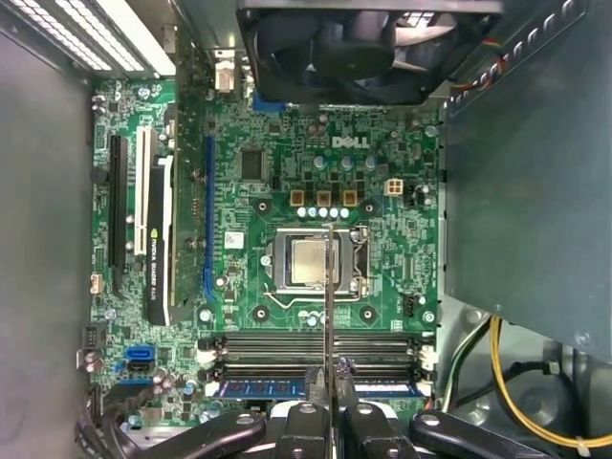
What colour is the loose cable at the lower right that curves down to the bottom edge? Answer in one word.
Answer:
Yellow
The shiny chip at 308,260: more than 60 centimeters from the lens or not? Answer in JSON.
Answer:
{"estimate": false}
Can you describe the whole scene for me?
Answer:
This is a view straight down into an open computer case, with a green Dell circuit board in the middle. A black fan sits at the top, an NVIDIA card stands upright on the left, and long memory slots run across the lower part. Dark gripper parts reach in from the bottom edge, and some loose cables lie in the lower corners.
Checking: how far is the green board at 383,192 from my camera right now, in cm? A rough figure will do. Answer in JSON.
Answer:
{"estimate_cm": 27}
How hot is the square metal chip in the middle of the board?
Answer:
The photo can't show how hot the chip is.
